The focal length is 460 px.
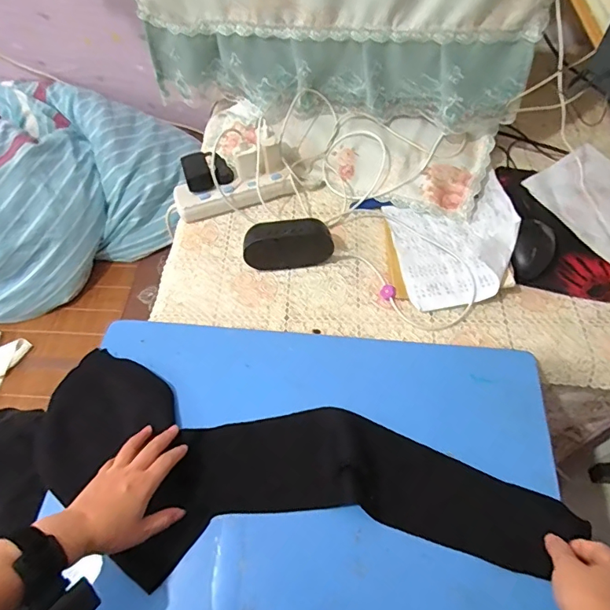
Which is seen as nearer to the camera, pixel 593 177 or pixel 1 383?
pixel 593 177

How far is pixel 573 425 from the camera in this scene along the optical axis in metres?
0.856

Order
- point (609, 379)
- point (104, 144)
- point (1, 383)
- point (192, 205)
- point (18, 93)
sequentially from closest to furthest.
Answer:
point (609, 379) < point (192, 205) < point (1, 383) < point (104, 144) < point (18, 93)

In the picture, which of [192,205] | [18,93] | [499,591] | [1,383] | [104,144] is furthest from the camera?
[18,93]

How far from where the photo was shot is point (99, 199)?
42.88 inches

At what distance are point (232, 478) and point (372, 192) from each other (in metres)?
0.518

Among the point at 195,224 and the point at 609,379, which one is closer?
the point at 609,379

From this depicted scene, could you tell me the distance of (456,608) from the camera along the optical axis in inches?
18.73

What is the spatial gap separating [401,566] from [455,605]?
0.064 metres

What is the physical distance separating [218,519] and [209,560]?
42mm

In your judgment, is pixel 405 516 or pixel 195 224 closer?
pixel 405 516

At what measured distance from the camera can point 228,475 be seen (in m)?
0.542

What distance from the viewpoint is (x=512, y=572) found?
1.601 ft

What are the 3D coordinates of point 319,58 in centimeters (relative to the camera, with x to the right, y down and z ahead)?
(2.5, -41.6, 76.9)

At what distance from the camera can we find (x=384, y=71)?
2.517ft

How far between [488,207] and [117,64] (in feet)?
3.727

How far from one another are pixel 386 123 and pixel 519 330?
1.448 ft

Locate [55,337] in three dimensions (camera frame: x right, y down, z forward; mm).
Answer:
(-578, 76, 1055)

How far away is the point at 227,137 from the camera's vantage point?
89.9 cm

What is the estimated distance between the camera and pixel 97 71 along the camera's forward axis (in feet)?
4.253

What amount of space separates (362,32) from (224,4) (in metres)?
0.230

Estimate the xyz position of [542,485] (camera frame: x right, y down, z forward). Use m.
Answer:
(0.273, 0.207, 0.522)

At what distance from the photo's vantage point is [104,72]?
1.314 m
